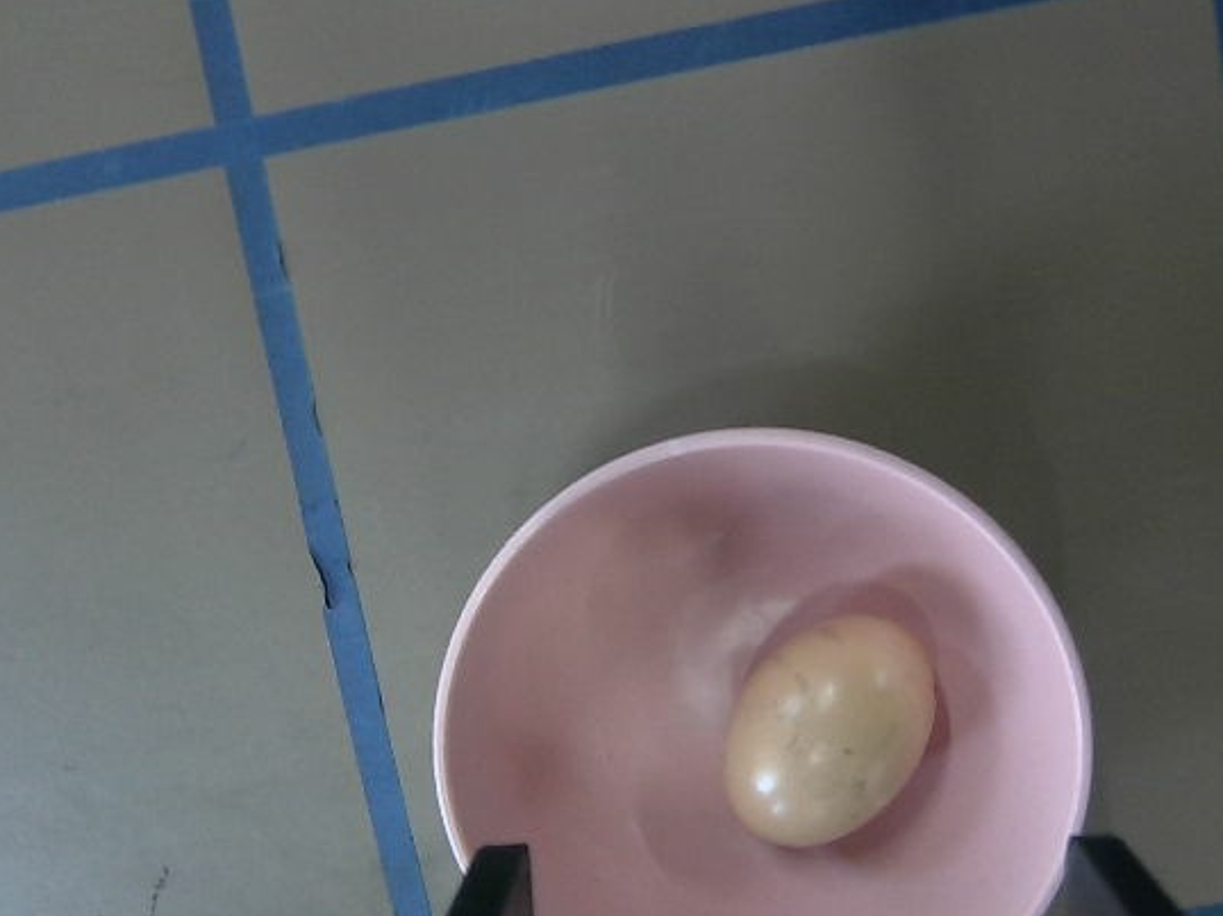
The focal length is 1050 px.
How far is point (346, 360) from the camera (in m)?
0.262
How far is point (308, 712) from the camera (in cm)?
27.5
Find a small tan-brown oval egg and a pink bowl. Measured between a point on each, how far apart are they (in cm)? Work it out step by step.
Small tan-brown oval egg: at (833, 714), depth ≈ 23.2 cm
Pink bowl: at (610, 635), depth ≈ 25.0 cm
Offset in the image plane ≈ 5.3 cm
Depth offset = 25.0 - 23.2 = 1.8 cm
Straight-line distance = √(offset in the image plane² + depth offset²) = √(5.3² + 1.8²) = 5.6 cm
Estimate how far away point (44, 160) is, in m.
0.258
